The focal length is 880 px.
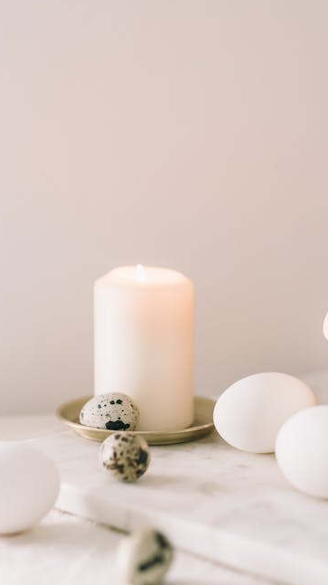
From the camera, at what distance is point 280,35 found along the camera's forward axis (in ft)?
3.51

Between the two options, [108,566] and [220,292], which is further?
[220,292]

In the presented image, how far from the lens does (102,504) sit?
653mm

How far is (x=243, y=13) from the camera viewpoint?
105 centimetres

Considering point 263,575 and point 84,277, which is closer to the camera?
point 263,575

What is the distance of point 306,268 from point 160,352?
367 millimetres

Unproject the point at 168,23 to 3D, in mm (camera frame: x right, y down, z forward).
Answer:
(5, -318, 1021)

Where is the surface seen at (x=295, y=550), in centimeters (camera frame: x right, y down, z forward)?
(8, 16, 54)

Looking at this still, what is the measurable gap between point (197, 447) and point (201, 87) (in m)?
0.46

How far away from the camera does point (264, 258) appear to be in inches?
43.2

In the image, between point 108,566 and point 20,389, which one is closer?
point 108,566

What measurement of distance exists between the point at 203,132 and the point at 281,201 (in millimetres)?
134

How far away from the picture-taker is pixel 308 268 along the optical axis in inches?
44.0

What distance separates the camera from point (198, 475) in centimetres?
71

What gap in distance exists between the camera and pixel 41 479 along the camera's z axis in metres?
0.62

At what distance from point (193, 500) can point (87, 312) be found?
429mm

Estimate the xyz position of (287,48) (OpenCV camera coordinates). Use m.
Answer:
(0.15, -0.30, 1.08)

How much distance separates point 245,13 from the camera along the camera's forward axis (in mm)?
1051

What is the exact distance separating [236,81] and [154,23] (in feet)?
0.41

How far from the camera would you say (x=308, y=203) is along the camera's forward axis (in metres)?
1.11

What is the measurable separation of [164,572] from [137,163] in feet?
1.93
